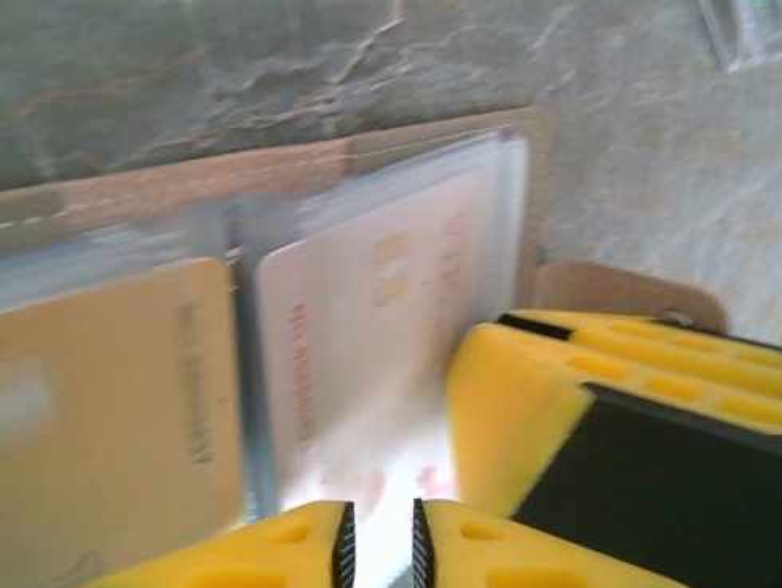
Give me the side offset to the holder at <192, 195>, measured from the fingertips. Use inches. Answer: Left by 1.0 inches
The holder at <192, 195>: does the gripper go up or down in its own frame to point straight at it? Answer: Up
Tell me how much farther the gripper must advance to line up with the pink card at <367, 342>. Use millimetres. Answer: About 24 millimetres
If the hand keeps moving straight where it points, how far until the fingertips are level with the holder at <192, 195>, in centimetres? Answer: About 1.3 centimetres
